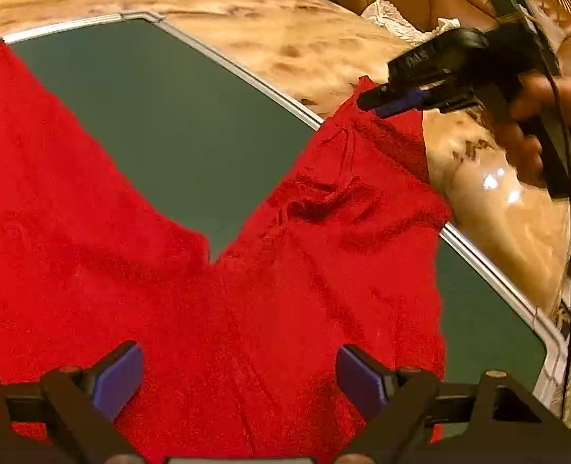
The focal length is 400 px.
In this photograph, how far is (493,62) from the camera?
24.2 cm

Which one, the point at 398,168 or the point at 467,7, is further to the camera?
the point at 467,7

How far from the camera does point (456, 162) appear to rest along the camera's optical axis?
1.429 feet

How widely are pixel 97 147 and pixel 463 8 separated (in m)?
2.056

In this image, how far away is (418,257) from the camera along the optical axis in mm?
257

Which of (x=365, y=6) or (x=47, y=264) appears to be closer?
(x=47, y=264)

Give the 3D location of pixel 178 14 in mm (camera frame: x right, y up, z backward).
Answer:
(-150, 329, -514)

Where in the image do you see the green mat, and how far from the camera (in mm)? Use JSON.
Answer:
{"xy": [163, 110], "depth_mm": 303}

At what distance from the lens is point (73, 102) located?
0.281 m

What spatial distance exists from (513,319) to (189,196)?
25.3 centimetres

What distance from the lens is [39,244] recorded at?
177mm

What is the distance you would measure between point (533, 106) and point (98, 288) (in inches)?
11.67

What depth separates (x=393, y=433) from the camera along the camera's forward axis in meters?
0.072

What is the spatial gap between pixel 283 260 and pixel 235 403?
86mm

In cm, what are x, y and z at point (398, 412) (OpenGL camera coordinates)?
(2.6, -4.0, -8.0)

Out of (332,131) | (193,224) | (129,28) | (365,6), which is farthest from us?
(365,6)

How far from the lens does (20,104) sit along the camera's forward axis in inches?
9.72

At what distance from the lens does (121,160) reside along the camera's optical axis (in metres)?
0.250
